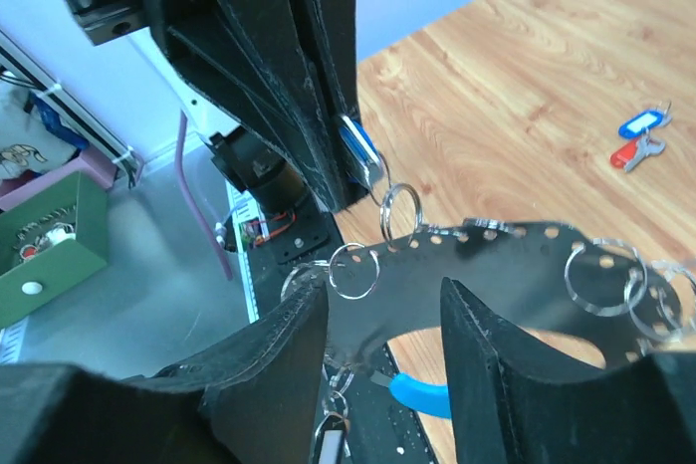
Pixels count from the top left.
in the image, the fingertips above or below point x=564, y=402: above
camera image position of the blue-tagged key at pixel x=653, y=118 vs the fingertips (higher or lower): higher
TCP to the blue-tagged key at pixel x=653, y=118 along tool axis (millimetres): 307
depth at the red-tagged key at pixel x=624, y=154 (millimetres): 441
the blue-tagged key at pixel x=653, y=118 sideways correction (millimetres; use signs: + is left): -294
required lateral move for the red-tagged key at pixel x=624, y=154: right
